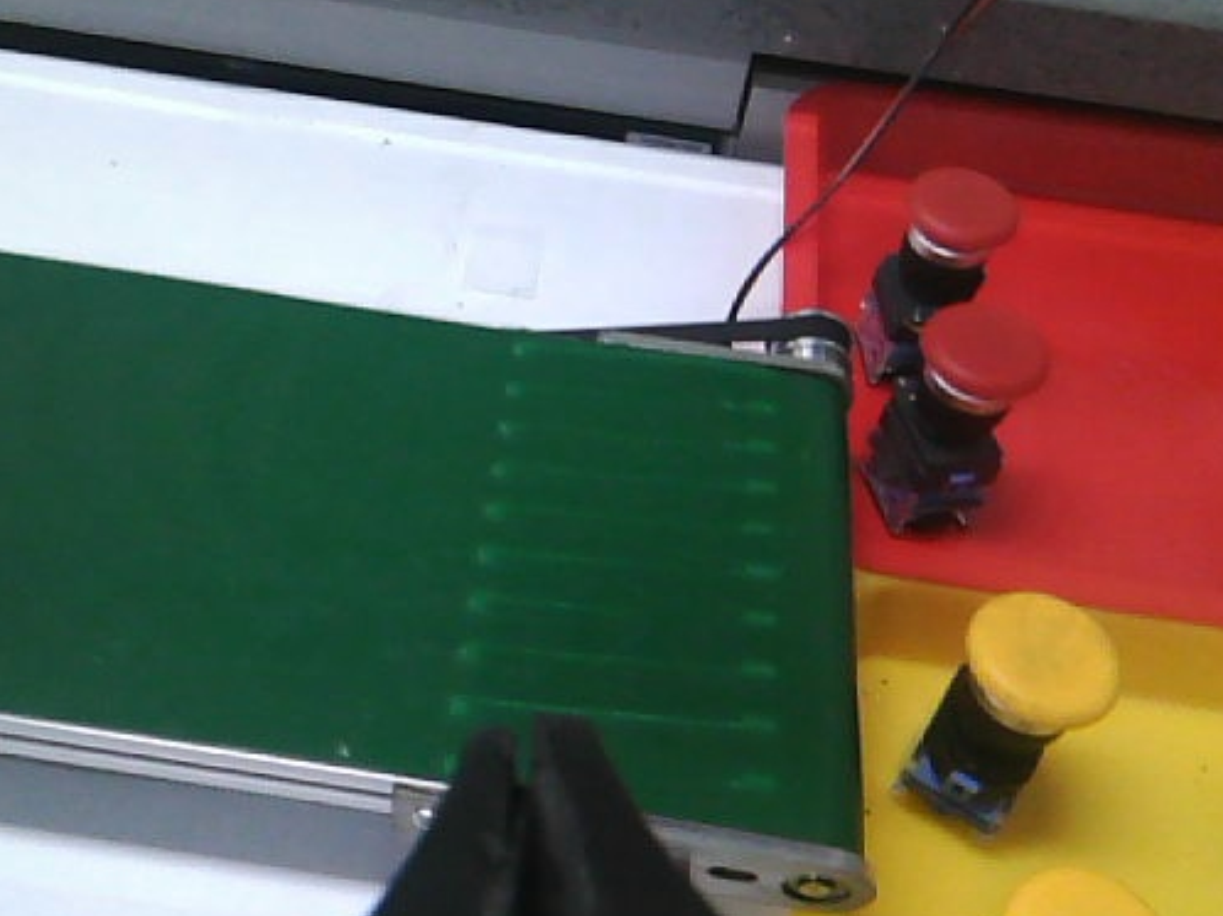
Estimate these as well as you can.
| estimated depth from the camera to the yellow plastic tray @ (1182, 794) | 0.361 metres. |
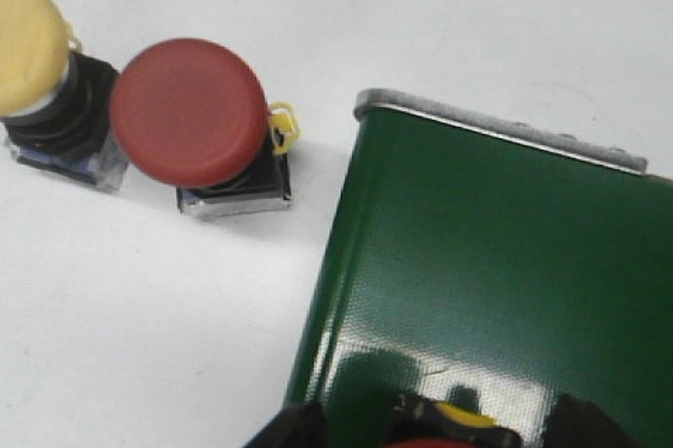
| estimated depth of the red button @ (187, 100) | 0.176 metres. |
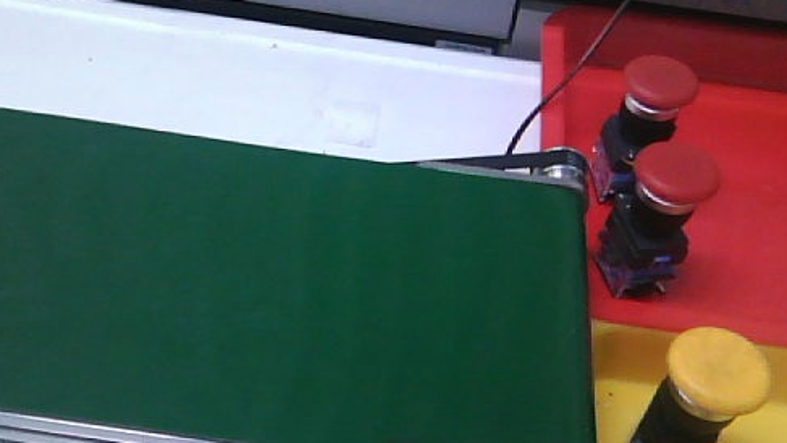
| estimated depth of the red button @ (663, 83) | 0.394 metres. |
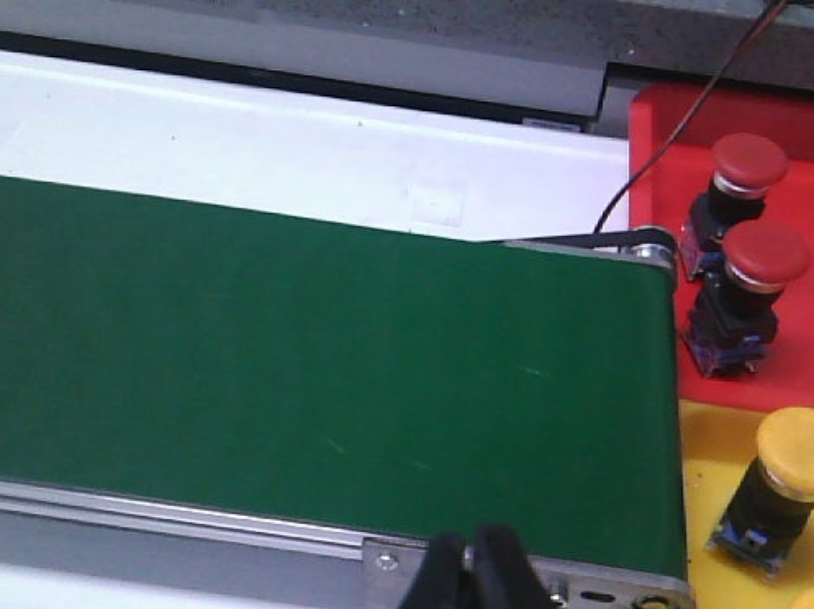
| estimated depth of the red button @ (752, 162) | 0.401 metres. |
